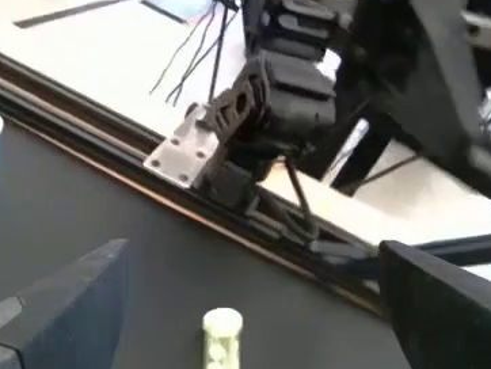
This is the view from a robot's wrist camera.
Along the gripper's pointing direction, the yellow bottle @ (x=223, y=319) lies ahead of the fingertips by 16.2 centimeters.
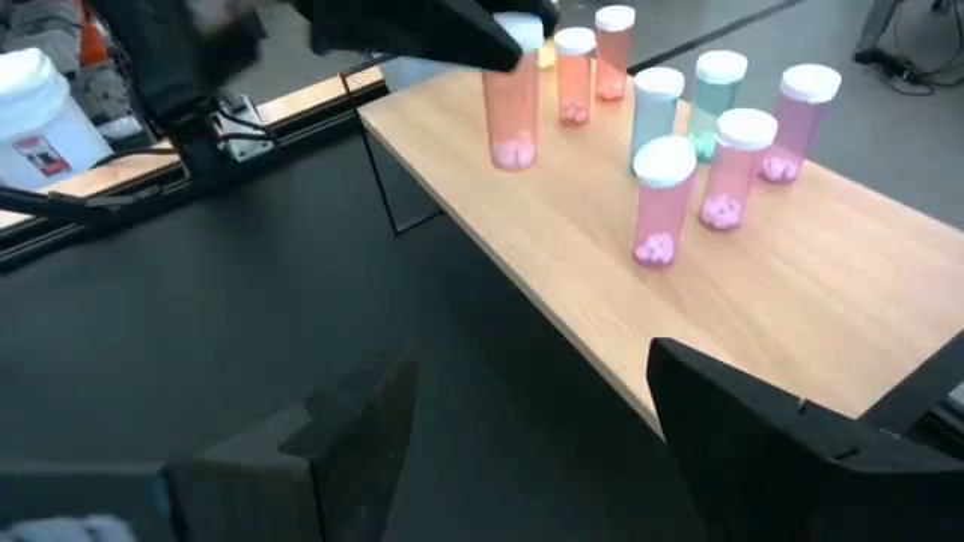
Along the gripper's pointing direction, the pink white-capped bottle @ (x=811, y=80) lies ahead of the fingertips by 17.3 centimeters.
